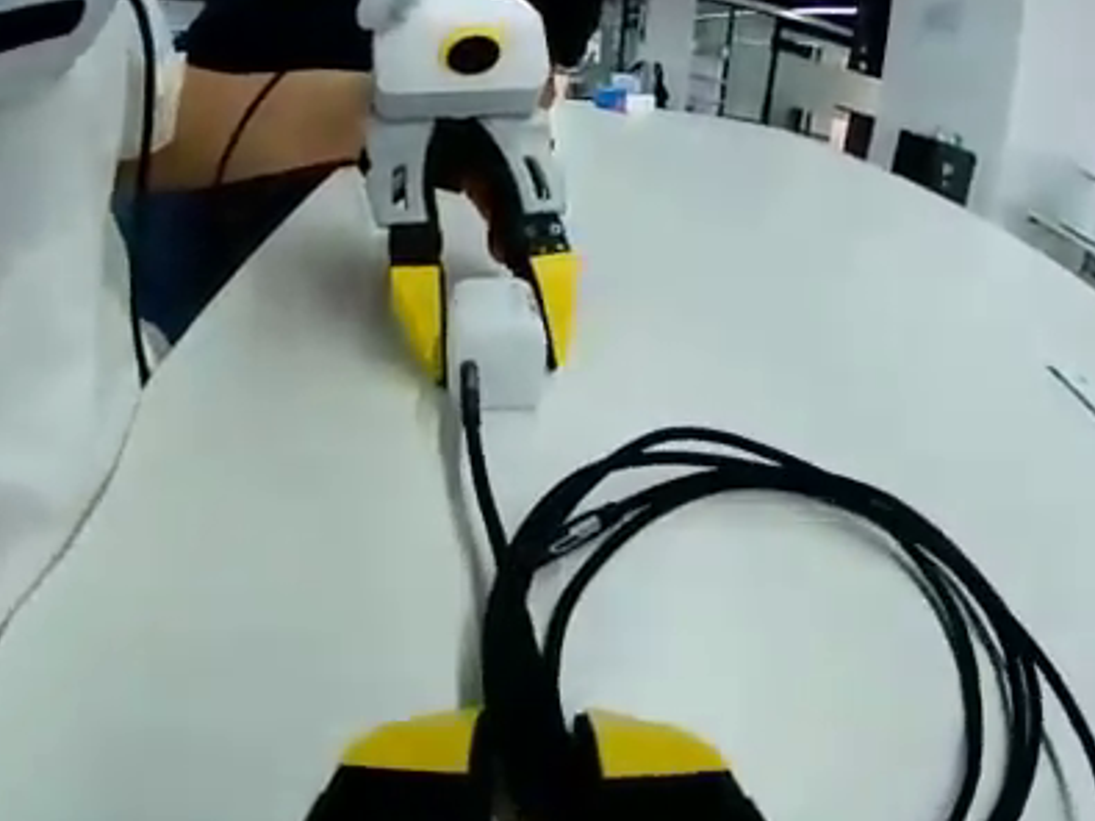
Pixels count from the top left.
Give your best guess for how wide the white charger adapter is. Answer in centimeters. No need to be exact. Leave out the unit.
Answer:
4
